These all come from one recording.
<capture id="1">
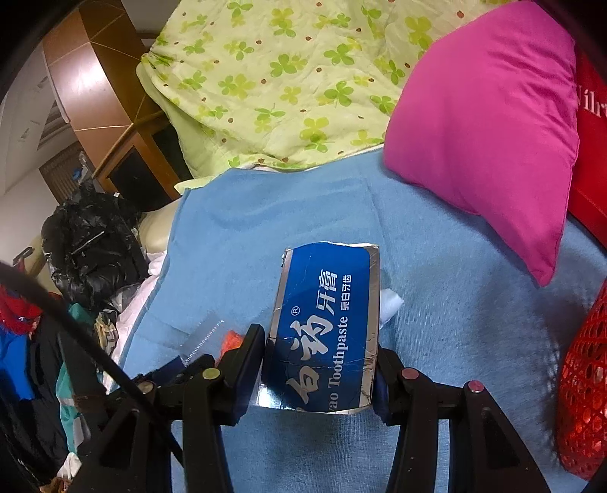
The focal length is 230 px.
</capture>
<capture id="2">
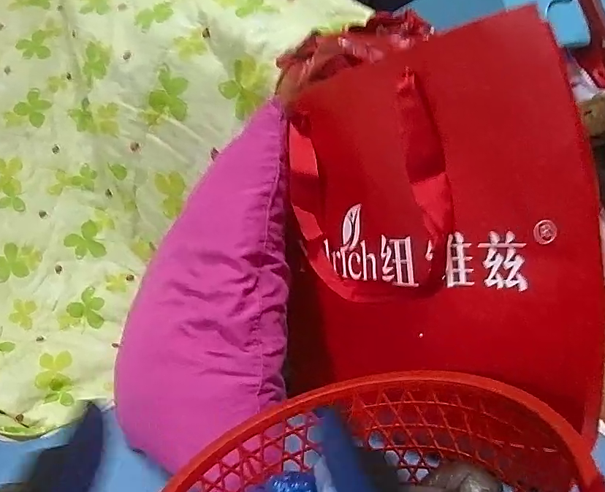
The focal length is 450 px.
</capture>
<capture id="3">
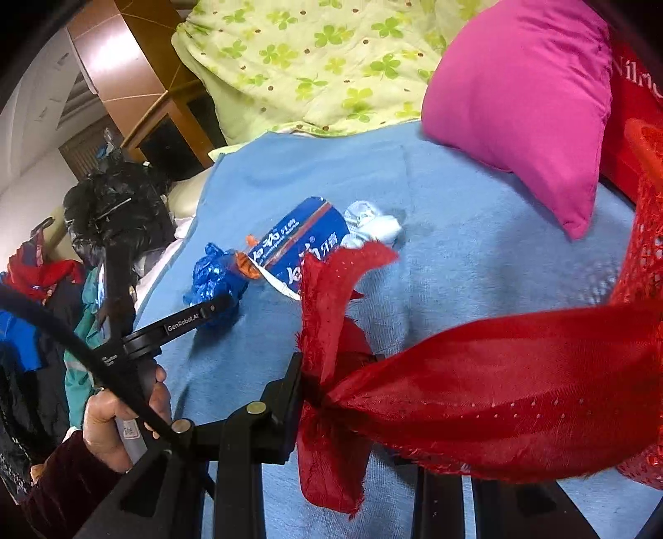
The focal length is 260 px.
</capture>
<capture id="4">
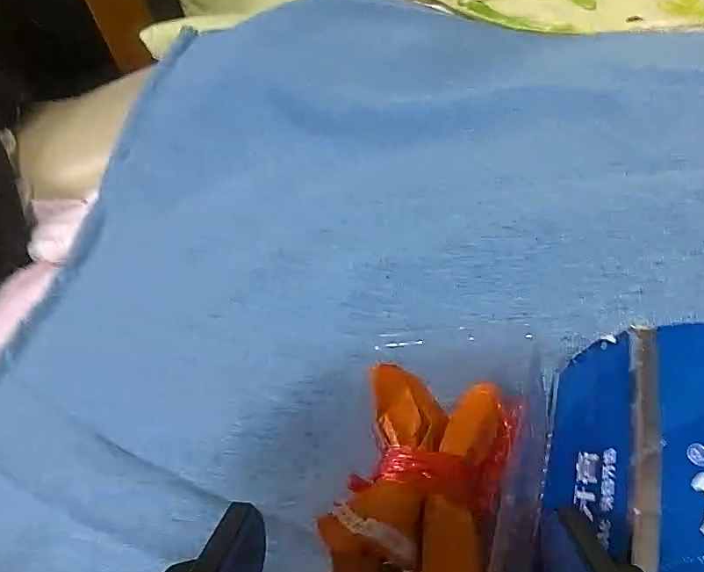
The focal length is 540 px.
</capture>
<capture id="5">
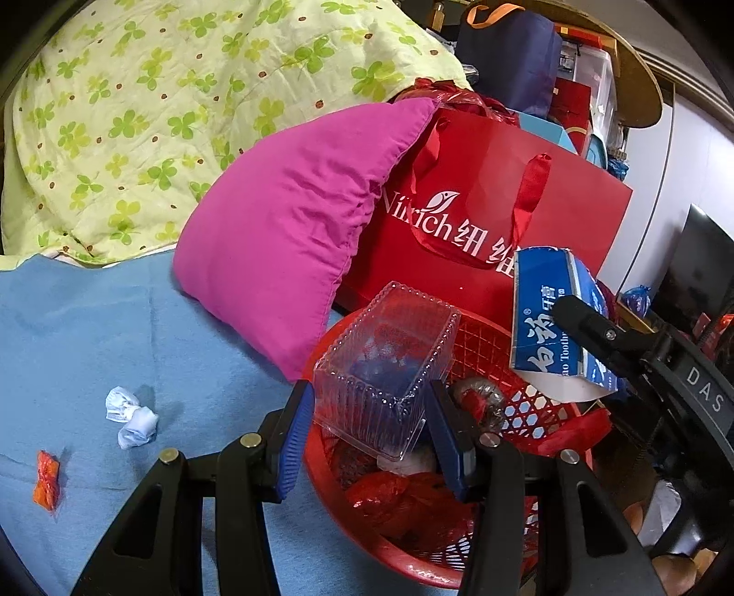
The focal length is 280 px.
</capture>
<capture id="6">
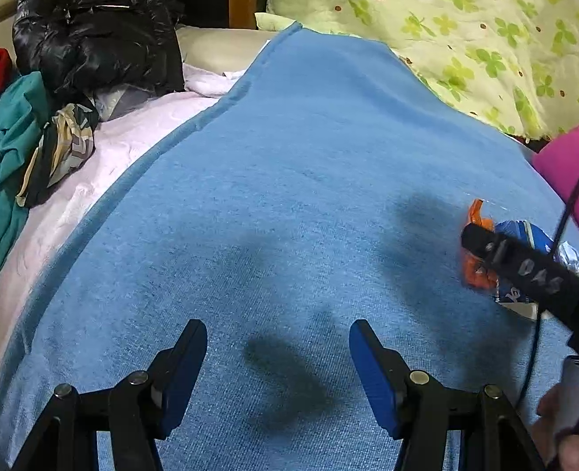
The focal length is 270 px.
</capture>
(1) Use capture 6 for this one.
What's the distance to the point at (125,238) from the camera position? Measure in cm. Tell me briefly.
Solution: Around 18.0 centimetres.
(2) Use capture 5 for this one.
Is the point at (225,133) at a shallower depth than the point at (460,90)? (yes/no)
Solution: No.
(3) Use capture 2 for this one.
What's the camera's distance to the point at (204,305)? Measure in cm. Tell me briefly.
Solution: Estimated at 38.7 centimetres.
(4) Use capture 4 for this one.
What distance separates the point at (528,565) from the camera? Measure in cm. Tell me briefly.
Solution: 12.2 centimetres.
